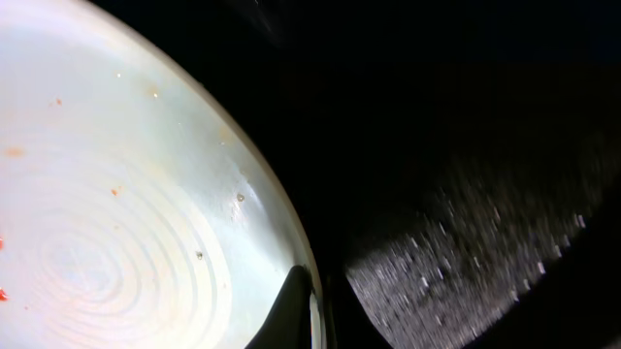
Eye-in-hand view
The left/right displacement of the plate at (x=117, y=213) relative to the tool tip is 7 centimeters to the left.
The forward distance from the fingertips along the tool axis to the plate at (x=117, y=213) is 2 centimeters.
